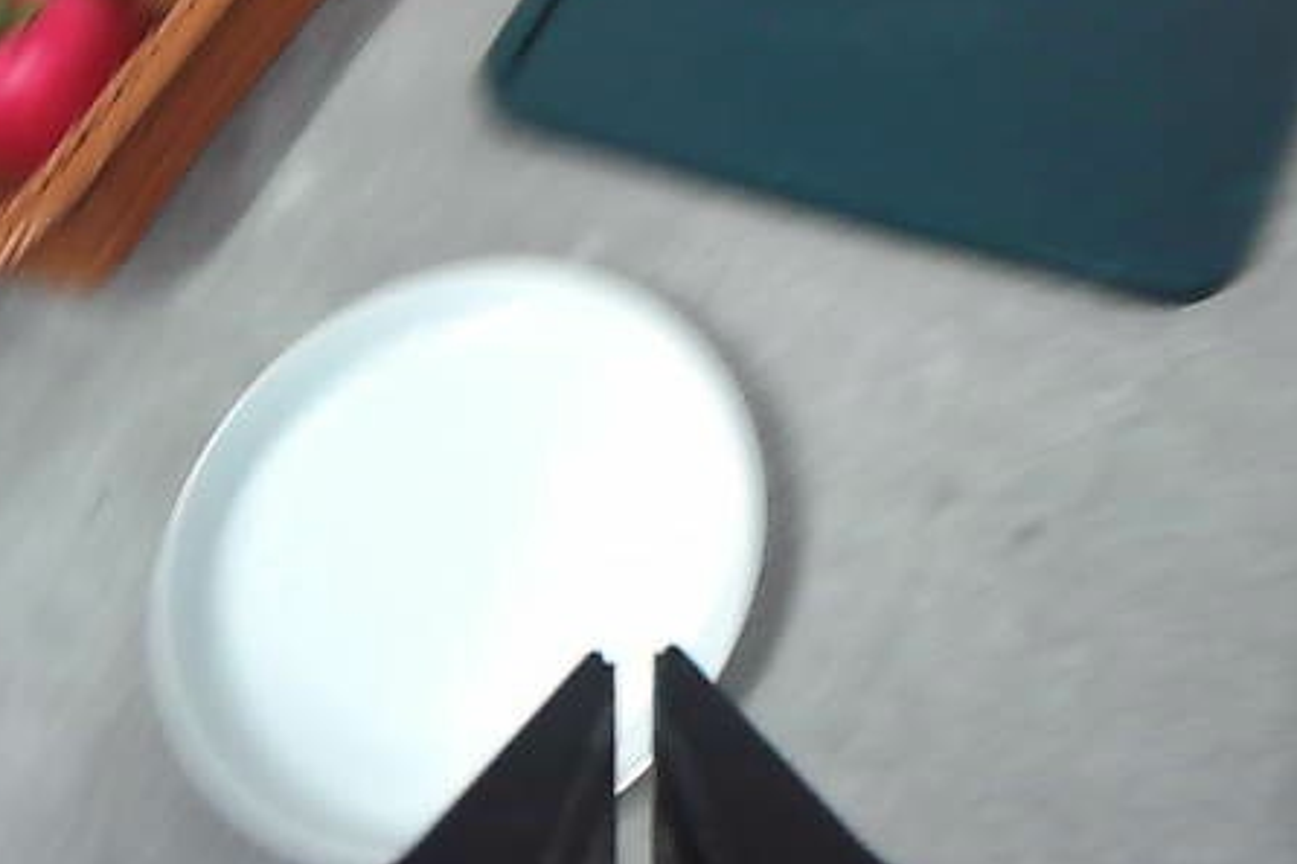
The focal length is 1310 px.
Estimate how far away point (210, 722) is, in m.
0.380
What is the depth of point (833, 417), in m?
0.386
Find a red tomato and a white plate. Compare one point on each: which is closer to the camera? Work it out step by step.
Red tomato: at (7, 53), depth ≈ 48.1 cm
White plate: at (492, 481), depth ≈ 40.4 cm
Comparison: 40.4 < 48.1
Closer: white plate
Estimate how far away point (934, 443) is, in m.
0.374
